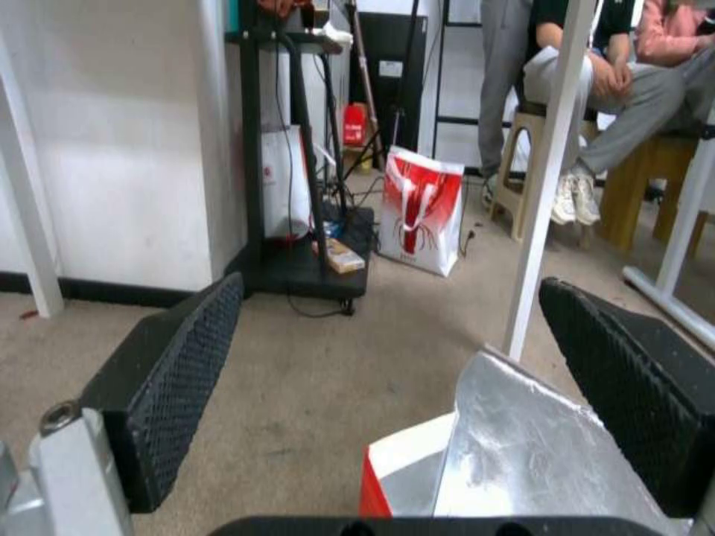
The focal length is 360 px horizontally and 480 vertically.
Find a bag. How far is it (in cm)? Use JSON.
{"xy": [421, 222], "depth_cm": 130.0}
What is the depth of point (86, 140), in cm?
90.4
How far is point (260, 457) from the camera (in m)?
0.665
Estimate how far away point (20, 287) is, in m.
1.049
